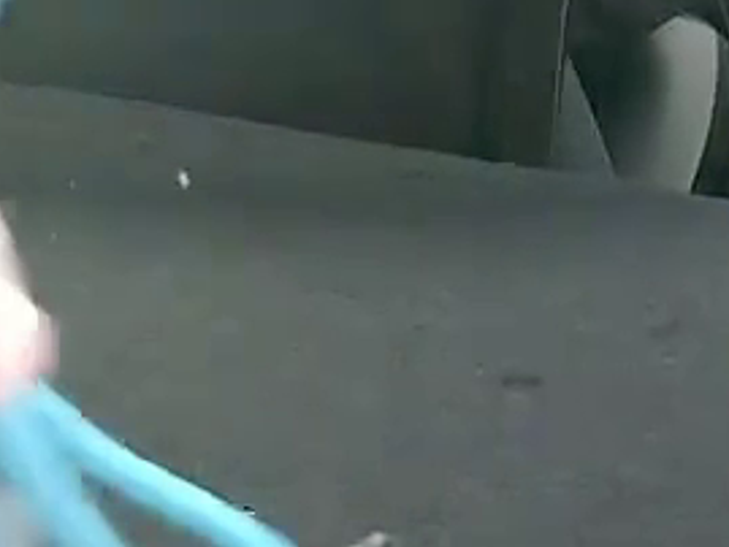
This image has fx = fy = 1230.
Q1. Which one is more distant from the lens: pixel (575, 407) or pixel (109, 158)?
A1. Probably pixel (109, 158).

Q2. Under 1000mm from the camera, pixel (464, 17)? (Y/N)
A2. Y

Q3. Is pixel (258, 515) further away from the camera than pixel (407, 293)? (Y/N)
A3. N

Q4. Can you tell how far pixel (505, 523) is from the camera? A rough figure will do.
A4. About 303mm.

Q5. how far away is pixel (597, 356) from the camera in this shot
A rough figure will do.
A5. 354mm.

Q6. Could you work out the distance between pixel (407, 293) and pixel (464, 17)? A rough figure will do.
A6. 139mm or so.

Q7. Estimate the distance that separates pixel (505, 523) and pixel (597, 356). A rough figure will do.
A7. About 72mm, straight-line.

